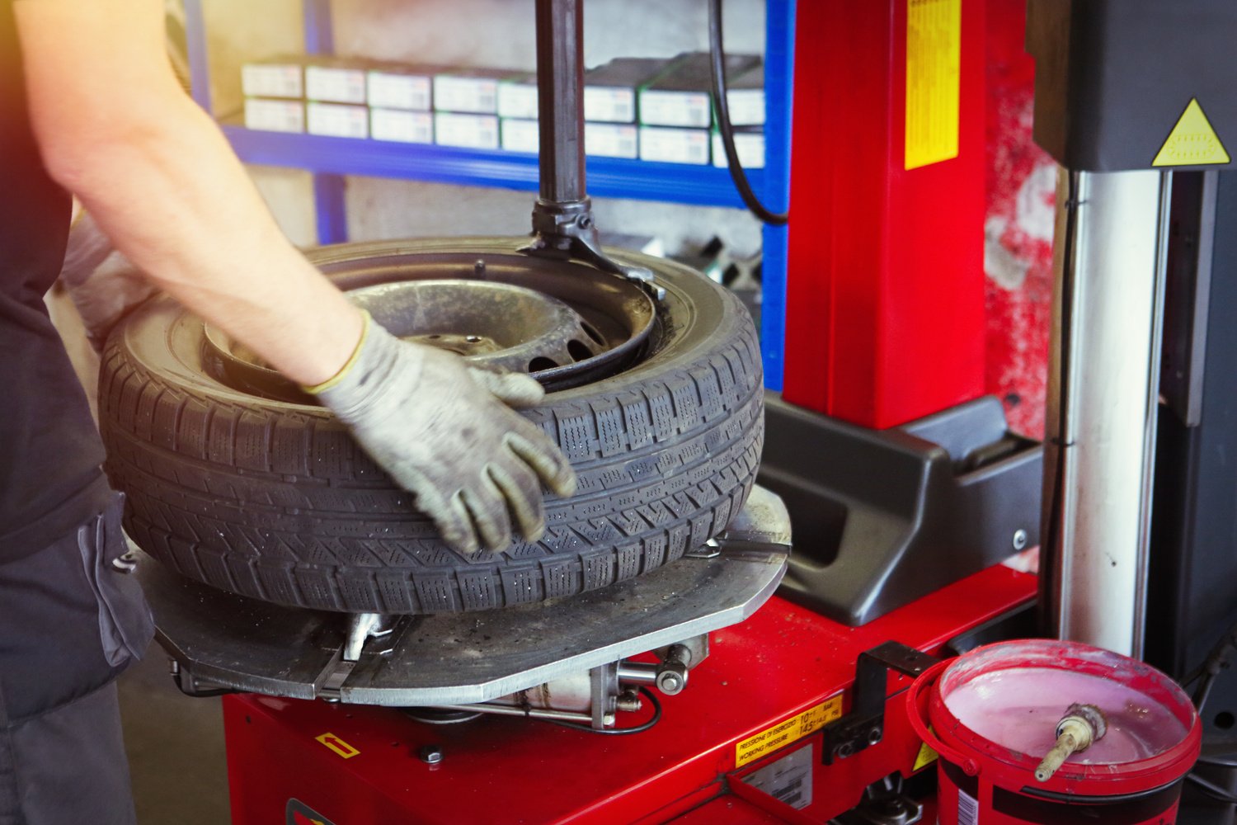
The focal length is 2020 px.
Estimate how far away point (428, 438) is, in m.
1.75
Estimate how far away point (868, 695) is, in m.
2.19
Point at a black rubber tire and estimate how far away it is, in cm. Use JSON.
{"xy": [366, 525], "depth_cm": 181.0}
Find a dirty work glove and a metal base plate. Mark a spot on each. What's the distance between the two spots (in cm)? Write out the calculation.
Dirty work glove: at (449, 438), depth ≈ 175.1 cm
Metal base plate: at (467, 636), depth ≈ 193.9 cm
Offset across the image ≈ 19.2 cm
Depth offset = 193.9 − 175.1 = 18.8 cm
Total distance = √(offset across the image² + depth offset²) = √(19.2² + 18.8²) = 26.9 cm
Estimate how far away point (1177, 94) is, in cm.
197.2
